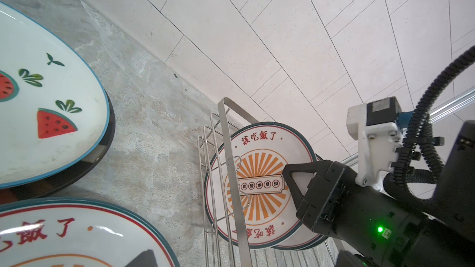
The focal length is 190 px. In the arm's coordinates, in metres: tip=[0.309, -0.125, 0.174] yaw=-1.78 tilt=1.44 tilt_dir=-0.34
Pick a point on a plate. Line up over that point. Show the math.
Plate: pixel (43, 101)
Where the gripper would land: below the image
Offset right in the image: about -0.158 m
Offset up in the image: about 0.151 m
Image right, in the arm's axes = (cos(yaw), sin(yaw)) = (cos(-1.78), sin(-1.78)) = (-0.208, -0.978)
Image up, in the arm's axes = (-sin(yaw), cos(yaw)) = (0.978, -0.208)
Move = offset right * image right + offset up * image up = -0.158 * (-0.208, -0.978) + 0.151 * (0.978, -0.208) = (0.181, 0.123) m
Goal = tip + move = (0.309, -0.125) + (0.181, 0.123) = (0.490, -0.002) m
Distance to move = sqrt(0.181^2 + 0.123^2) = 0.219 m
Lined up before the move (within 0.02 m)? 0.219 >= 0.02, so no
